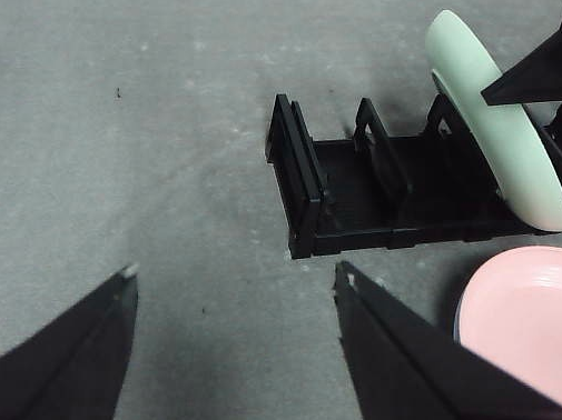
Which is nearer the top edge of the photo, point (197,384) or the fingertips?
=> the fingertips
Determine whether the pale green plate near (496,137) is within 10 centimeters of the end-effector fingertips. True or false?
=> false
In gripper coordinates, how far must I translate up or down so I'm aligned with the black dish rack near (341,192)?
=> 11.9 centimeters down
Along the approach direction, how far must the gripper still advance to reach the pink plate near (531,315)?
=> 22.7 centimeters
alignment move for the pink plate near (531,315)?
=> 23.0 centimeters right and 18.5 centimeters down
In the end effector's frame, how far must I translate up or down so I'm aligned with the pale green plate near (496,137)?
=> 3.6 centimeters down
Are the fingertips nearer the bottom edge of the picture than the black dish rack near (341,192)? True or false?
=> true
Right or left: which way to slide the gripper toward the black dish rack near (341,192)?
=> right
